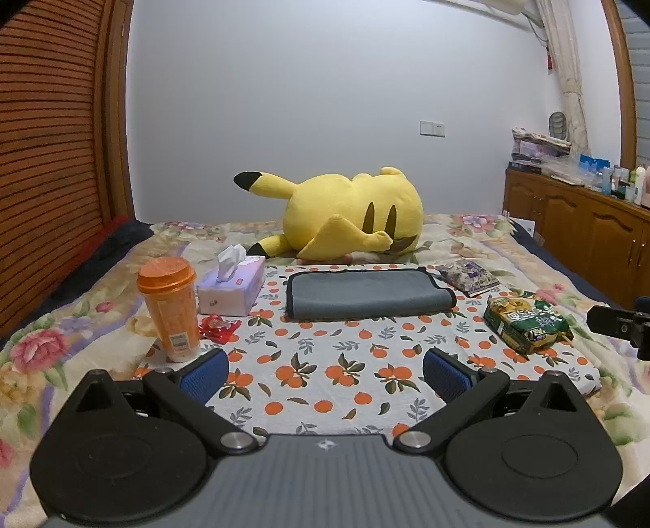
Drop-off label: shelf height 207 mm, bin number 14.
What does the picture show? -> A robot gripper faces a bed with a floral cover, holding a plush toy, a tissue box, a cup, packets and a grey case on a fruit-print cloth.
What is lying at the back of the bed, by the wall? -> It is a Pikachu plush toy.
Find the depth of the orange-print cloth @ (325,366). -> It's about 40.1 centimeters away.
Not the pixel distance, the real one: how far is the orange-print cloth @ (325,366) from point (417,158)? -> Estimated: 173.3 centimeters.
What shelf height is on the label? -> The shelf height on the label is 207 mm.
depth from camera for point (345,321) -> Maybe 50.5 centimeters.
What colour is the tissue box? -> Light purple
Which has the larger distance to the camera, point (538,407) or point (376,85)? -> Point (376,85) is the farther one.
